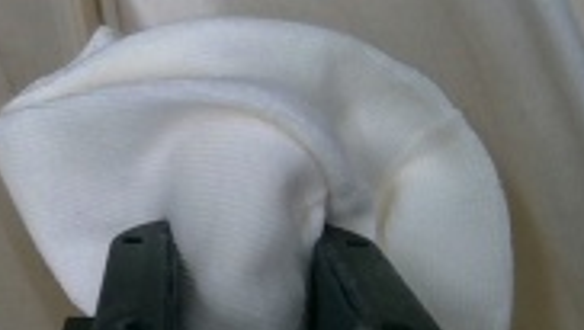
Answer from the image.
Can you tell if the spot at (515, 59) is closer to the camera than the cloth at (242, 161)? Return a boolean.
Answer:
False
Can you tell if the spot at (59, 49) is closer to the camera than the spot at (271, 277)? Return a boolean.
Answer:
False
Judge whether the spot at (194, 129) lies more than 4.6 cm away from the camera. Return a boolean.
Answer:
True
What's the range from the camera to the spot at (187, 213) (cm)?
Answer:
Approx. 10.0 cm.
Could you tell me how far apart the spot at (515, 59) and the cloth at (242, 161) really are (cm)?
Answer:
Approx. 5.1 cm.
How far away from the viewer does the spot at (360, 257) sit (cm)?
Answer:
Approx. 9.3 cm.
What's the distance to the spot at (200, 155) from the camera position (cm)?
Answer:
Approx. 10.1 cm.
